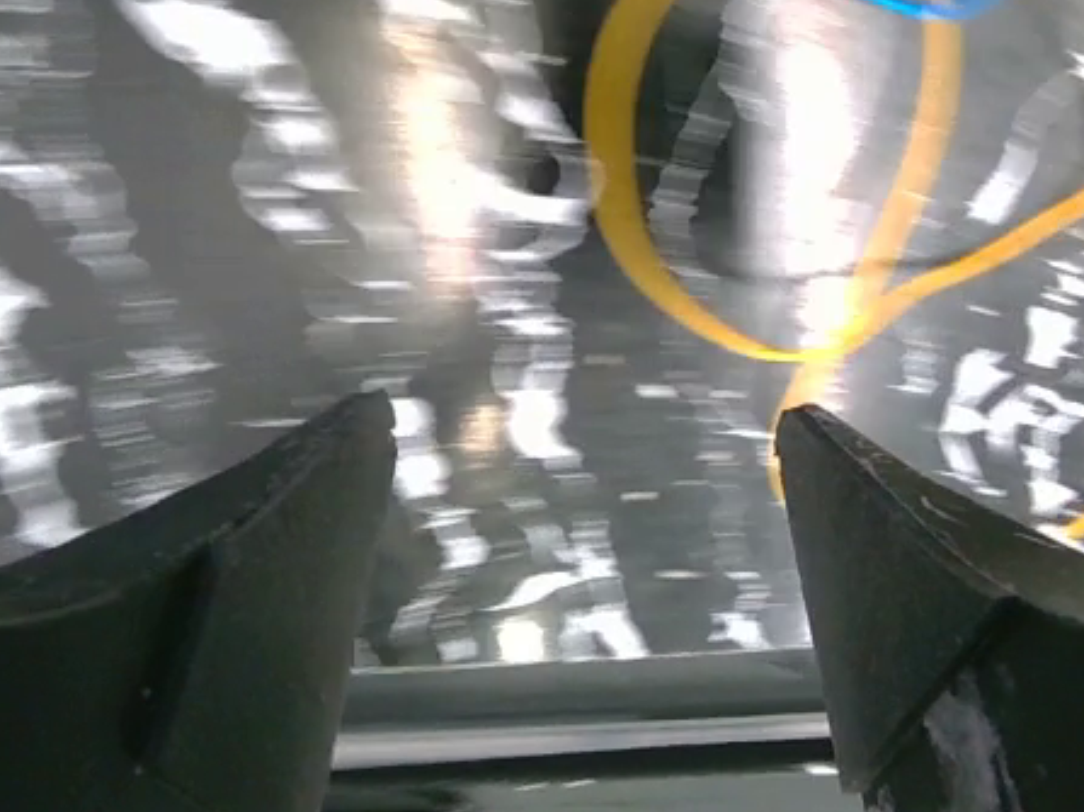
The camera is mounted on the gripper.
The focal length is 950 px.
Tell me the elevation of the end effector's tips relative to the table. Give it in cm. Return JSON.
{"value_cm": 7.5}

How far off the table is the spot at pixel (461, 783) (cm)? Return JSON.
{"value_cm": 0.0}

